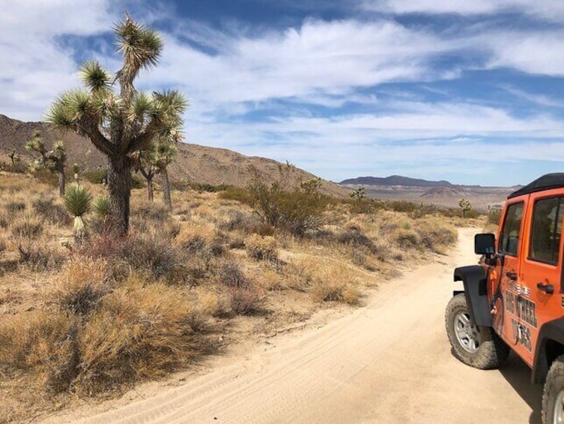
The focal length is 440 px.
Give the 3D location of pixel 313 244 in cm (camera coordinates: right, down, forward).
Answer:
(108, 111, 1503)

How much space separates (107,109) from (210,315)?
20.1 ft

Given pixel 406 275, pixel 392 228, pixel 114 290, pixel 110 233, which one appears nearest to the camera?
pixel 114 290

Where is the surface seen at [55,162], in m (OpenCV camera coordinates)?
(-16.33, -3.56, 31.14)

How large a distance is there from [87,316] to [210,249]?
17.5 feet

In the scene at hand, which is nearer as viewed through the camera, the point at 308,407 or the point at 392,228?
the point at 308,407

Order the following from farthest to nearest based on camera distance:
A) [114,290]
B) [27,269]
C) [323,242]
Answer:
[323,242]
[27,269]
[114,290]

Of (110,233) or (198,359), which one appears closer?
(198,359)

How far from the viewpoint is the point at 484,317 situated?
5225mm

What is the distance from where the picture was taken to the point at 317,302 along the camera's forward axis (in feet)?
29.3

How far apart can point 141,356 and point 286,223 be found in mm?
11326

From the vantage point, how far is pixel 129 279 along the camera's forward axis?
715cm

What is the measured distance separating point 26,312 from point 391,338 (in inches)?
206

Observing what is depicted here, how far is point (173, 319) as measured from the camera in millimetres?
5864

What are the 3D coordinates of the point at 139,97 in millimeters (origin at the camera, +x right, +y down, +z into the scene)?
(-3555, -2842, 10817)

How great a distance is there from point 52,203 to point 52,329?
586 inches

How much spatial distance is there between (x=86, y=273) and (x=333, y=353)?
12.1ft

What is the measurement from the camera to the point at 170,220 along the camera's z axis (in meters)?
15.6

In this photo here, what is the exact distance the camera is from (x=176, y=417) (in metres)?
4.31

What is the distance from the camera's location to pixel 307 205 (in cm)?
1615

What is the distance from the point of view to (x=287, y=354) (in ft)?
20.0

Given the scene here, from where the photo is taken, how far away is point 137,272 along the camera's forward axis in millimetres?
7754
